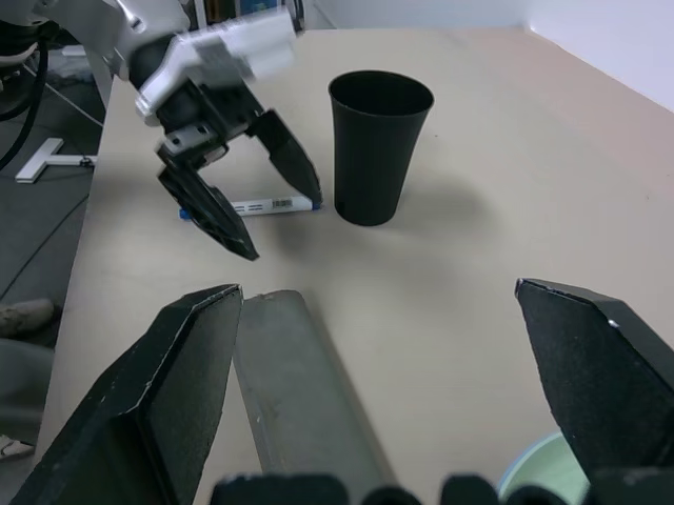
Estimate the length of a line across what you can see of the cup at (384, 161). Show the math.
Real size ≈ 12.3 cm
Opposite edges: (380, 72), (387, 221)
Size in the image = sqrt((387 - 380)^2 + (221 - 72)^2) = 149 px
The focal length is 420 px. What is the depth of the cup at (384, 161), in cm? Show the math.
Distance from the camera = focal length * real size / size in the image = 420 * 12.3 / 149 = 34.7 cm
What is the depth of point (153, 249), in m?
0.34
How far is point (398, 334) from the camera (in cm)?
29.4
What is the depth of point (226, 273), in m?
0.32
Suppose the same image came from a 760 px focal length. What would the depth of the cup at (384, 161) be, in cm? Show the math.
Distance from the camera = focal length * real size / size in the image = 760 * 12.3 / 149 = 62.7 cm
